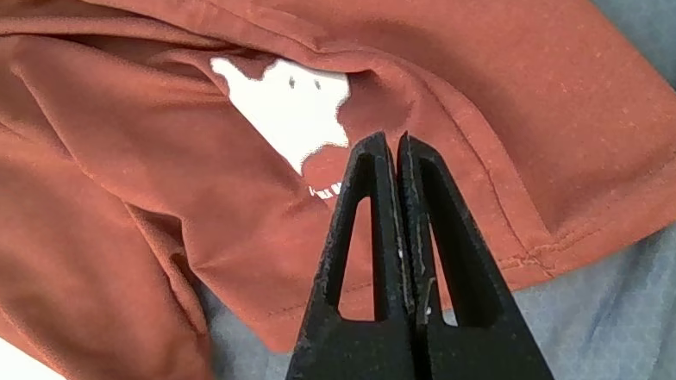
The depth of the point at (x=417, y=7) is 25.9 cm.
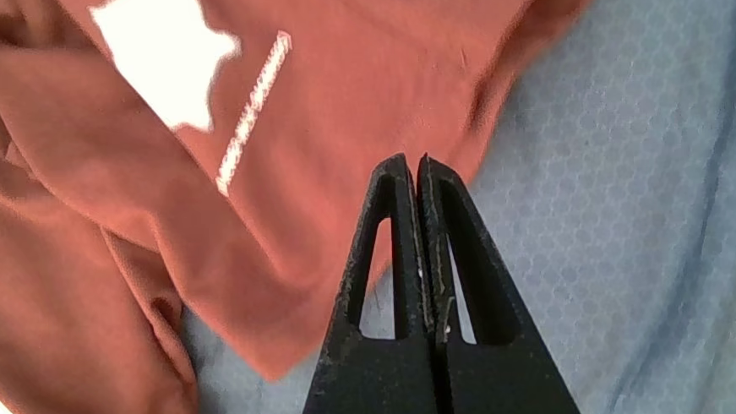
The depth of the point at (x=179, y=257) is 26.2 cm.
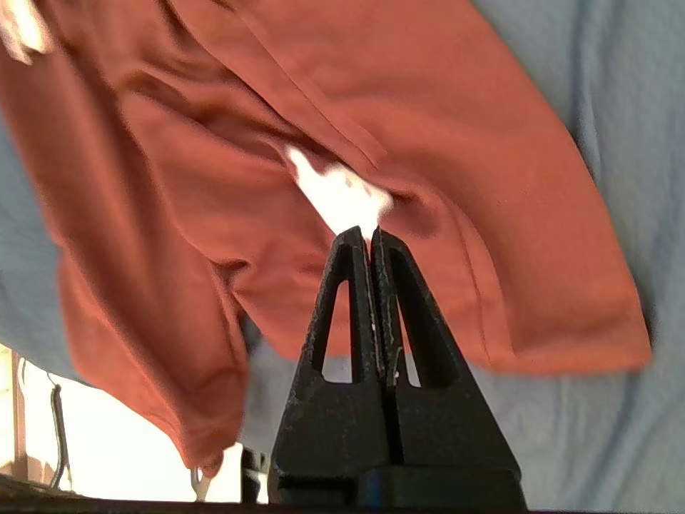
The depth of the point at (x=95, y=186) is 36.4 cm.
